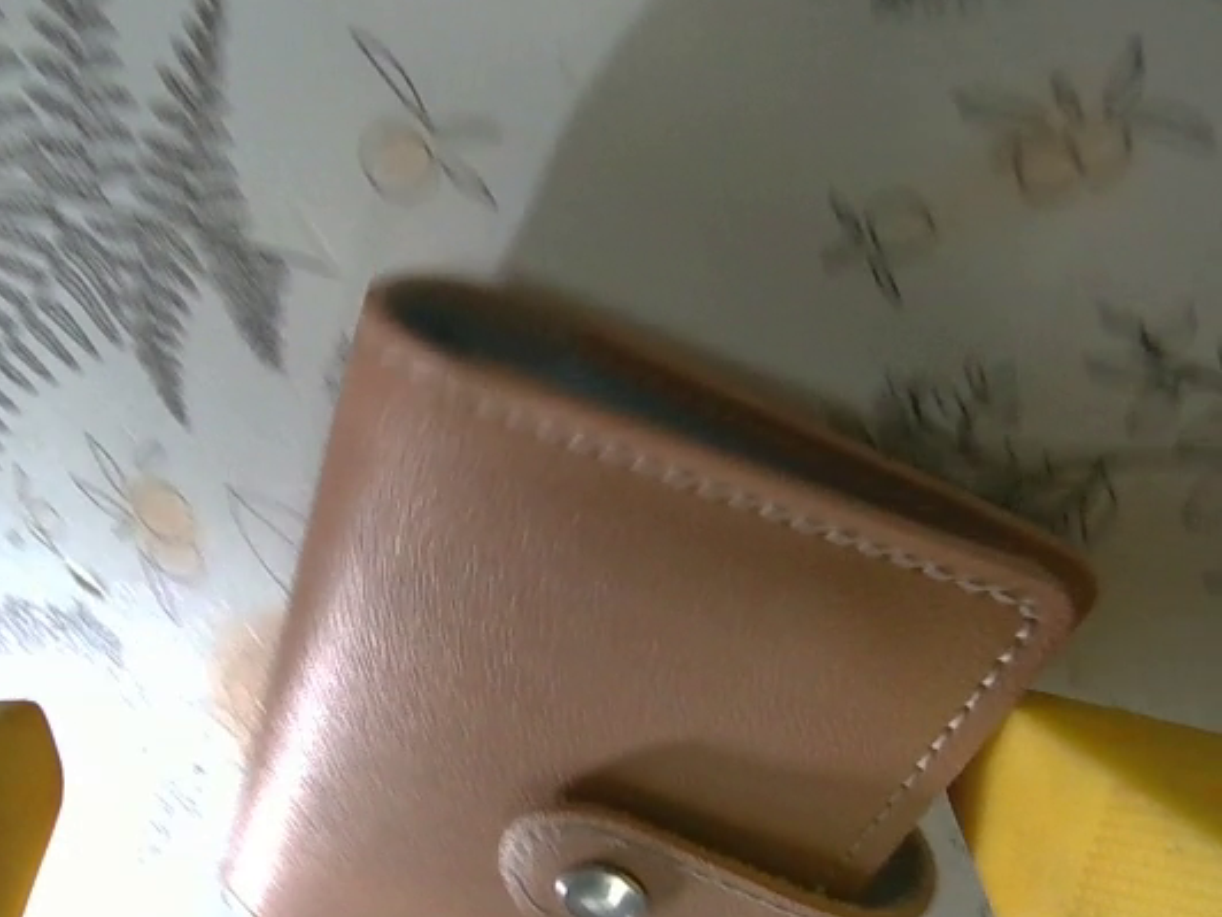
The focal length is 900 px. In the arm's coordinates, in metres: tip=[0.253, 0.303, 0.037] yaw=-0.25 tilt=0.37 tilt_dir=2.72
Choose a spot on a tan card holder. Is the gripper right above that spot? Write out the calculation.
Tan card holder: pixel (642, 660)
Where the gripper would land: (505, 738)
Gap right in the picture ~ 0.014 m
Gap up in the picture ~ 0.014 m
Picture right, in the arm's axes = (cos(yaw), sin(yaw)) = (cos(-0.25), sin(-0.25)) = (0.969, -0.247)
Picture up, in the arm's axes = (-sin(yaw), cos(yaw)) = (0.247, 0.969)
Move = gap right * picture right + gap up * picture up = 0.014 * (0.969, -0.247) + 0.014 * (0.247, 0.969) = (0.017, 0.010) m
New position = tip + move = (0.253, 0.303) + (0.017, 0.010) = (0.270, 0.313) m
Distance to move = sqrt(0.017**2 + 0.010**2) = 0.01972 m
Lined up (within 0.02 m)? 0.01972 < 0.02, so yes
